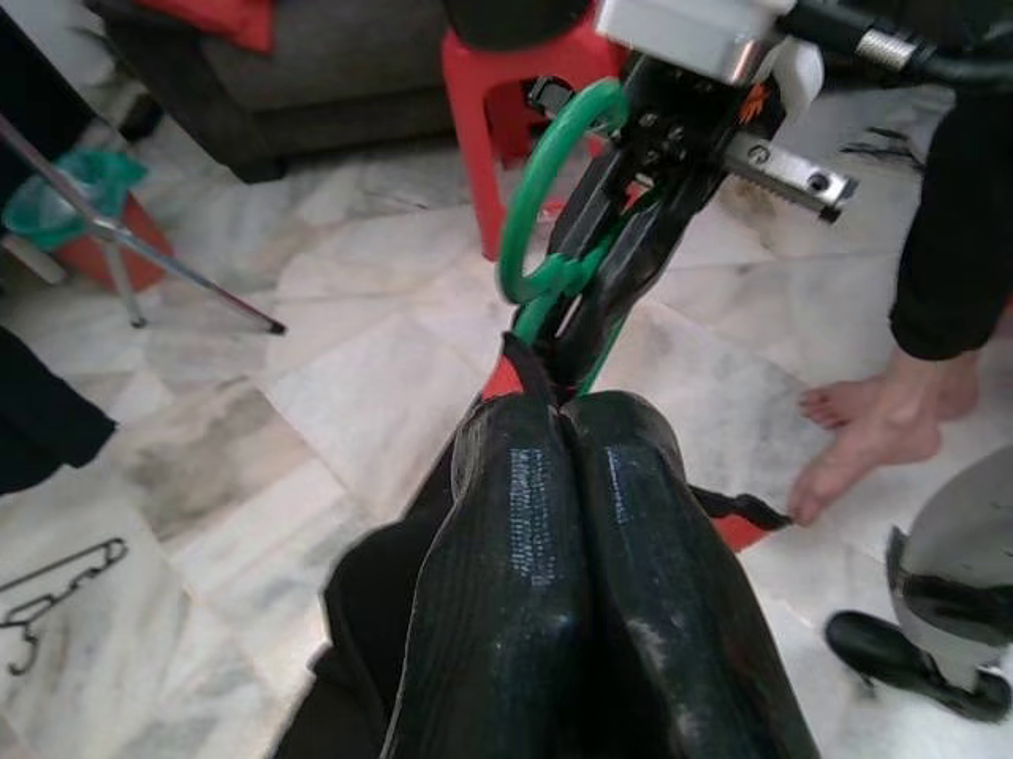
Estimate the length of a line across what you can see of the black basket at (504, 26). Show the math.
True size ≈ 19.3 cm
Edge pixels: (451, 26), (573, 26)
Apparent size = 573 − 451 = 122 px
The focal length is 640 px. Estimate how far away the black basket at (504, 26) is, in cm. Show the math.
Distance from the camera = focal length × true size / apparent size = 640 × 19.3 / 122 = 101.2 cm
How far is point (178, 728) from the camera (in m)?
0.932
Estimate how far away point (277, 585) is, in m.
1.013
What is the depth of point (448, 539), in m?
0.064
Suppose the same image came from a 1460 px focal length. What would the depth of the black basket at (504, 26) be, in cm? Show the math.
Distance from the camera = focal length × true size / apparent size = 1460 × 19.3 / 122 = 231.0 cm
